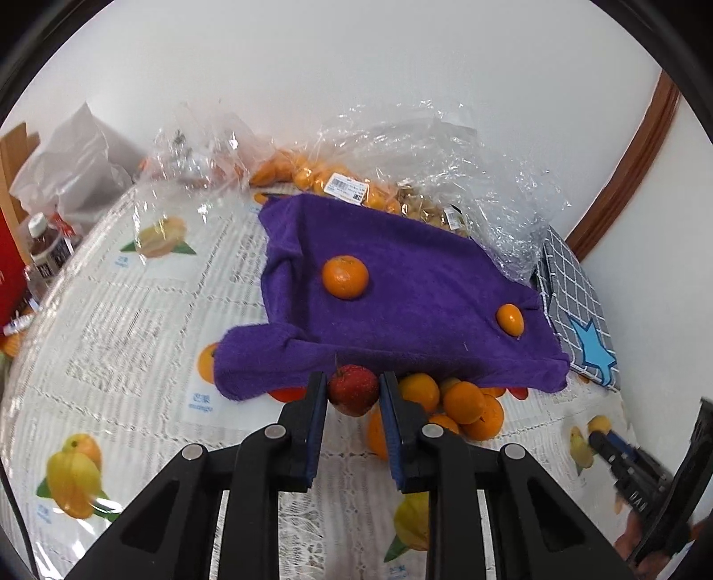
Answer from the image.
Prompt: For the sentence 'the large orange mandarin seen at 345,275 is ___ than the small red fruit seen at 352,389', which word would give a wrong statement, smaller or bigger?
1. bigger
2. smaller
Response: 2.

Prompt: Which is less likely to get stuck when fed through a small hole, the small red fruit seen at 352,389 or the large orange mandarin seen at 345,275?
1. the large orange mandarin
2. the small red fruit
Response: 2.

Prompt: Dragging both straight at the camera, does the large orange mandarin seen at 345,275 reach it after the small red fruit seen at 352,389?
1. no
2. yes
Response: 2.

